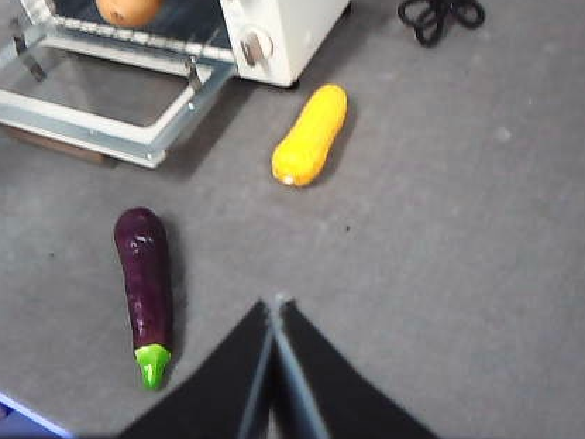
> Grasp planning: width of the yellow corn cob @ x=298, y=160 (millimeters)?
41 mm
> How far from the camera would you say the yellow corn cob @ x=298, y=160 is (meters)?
0.59 m
